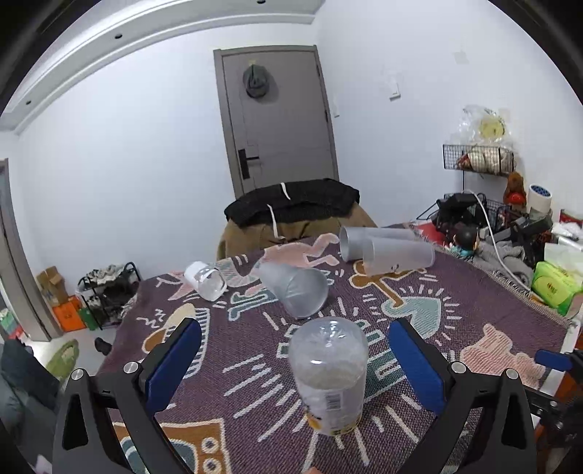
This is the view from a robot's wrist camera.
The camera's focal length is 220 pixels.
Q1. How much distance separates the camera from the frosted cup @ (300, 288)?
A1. Its depth is about 35.2 centimeters.

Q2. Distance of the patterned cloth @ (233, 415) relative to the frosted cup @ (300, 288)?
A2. Roughly 21.4 centimeters in a straight line.

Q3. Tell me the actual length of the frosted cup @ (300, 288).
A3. Roughly 10.6 centimeters.

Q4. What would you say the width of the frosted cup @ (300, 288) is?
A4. My estimate is 7.4 centimeters.

